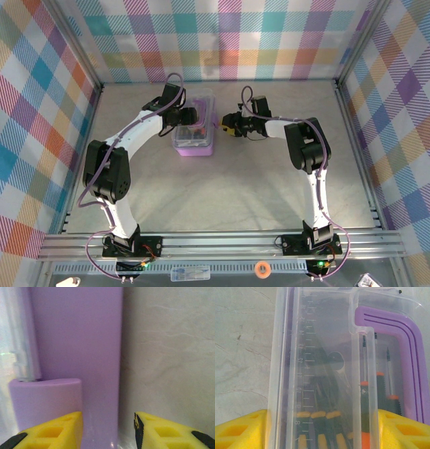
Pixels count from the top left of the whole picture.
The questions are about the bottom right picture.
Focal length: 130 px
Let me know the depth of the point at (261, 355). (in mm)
194 mm

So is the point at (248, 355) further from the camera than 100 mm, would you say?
yes

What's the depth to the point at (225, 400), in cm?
18.0 cm

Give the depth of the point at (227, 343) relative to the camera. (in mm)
188 mm

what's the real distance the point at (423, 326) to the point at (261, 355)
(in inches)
11.1 in

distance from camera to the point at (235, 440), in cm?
6.1 cm

